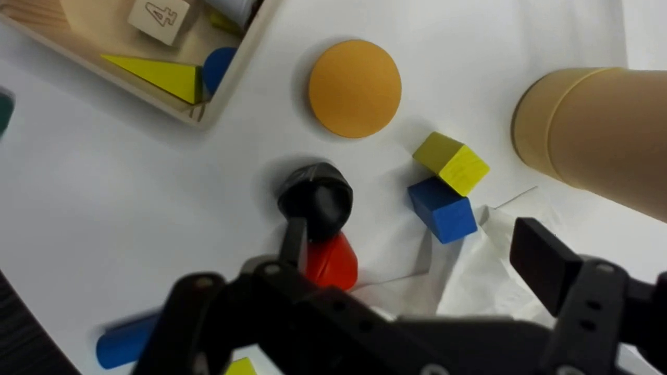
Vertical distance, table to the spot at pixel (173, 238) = 0.0 cm
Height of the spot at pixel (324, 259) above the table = 6.6 cm
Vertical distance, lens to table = 31.6 cm
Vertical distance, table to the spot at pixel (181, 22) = 2.5 cm
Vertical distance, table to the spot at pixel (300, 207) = 4.7 cm
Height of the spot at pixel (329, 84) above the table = 1.7 cm
